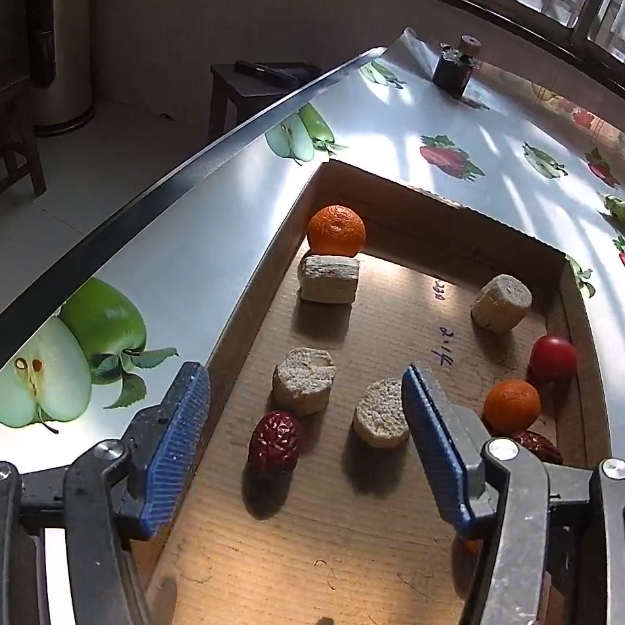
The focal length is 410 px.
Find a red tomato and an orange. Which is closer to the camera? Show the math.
Red tomato: at (554, 361), depth ≈ 20.6 cm
Orange: at (335, 227), depth ≈ 23.4 cm
Depths: 20.6 < 23.4
Answer: red tomato
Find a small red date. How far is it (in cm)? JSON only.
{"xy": [276, 435], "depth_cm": 15.2}
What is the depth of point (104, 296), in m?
0.179
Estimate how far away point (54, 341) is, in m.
0.157
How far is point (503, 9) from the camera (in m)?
1.018
